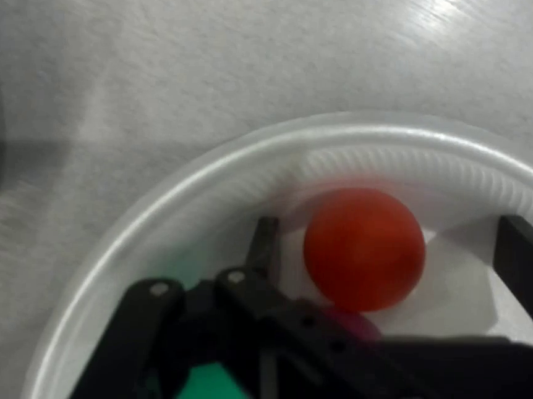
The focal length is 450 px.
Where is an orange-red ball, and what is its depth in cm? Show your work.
Position in the image: (364, 249)
Edge pixels: (310, 216), (410, 292)
Apparent size = √((410 − 310)² + (292 − 216)²) = 126 px
Real size ≈ 4.3 cm
Depth = focal length × real size / apparent size = 450 × 4.3 / 126 = 15.4 cm
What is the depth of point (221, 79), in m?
0.158
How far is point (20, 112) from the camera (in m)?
0.153
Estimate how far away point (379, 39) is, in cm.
16.1
